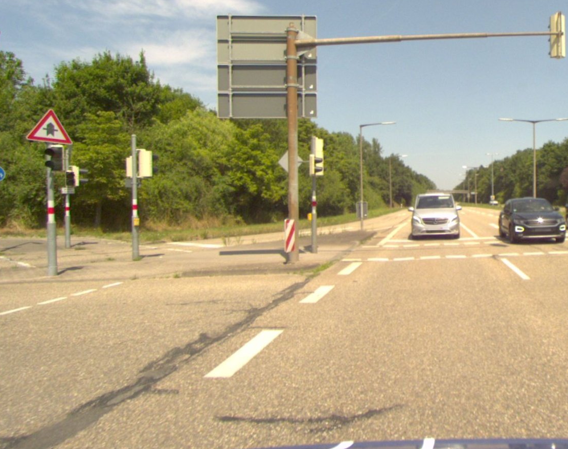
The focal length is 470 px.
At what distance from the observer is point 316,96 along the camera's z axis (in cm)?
1247

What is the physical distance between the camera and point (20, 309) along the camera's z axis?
9.55m

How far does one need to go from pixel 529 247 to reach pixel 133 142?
82.2 ft

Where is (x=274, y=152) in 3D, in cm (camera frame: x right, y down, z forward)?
(-22, -532, 3615)

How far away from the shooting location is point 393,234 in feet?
71.5

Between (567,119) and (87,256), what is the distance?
39251 mm

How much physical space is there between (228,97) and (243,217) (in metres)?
23.0

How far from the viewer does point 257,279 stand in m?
10.6

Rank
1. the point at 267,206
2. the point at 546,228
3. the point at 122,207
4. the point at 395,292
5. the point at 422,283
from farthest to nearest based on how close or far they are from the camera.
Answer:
the point at 267,206, the point at 122,207, the point at 546,228, the point at 422,283, the point at 395,292

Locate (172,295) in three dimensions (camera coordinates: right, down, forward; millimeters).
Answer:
(-1850, 1301, 9802)

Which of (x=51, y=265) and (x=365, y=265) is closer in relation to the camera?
(x=365, y=265)

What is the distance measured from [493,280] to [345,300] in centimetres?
325

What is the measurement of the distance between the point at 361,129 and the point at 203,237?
2480 cm

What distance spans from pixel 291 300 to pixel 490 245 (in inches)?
381

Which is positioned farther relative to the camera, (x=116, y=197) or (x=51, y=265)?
(x=116, y=197)

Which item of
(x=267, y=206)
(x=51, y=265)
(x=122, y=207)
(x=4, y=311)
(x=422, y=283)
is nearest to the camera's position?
(x=422, y=283)

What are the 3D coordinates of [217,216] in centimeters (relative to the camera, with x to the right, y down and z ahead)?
(-388, -56, 3446)

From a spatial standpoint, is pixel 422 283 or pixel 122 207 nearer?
pixel 422 283

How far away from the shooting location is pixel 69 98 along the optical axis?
34.8 metres

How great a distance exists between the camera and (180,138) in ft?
114

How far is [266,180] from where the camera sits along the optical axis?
115ft

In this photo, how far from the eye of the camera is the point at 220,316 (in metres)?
7.68

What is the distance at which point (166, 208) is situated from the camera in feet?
104
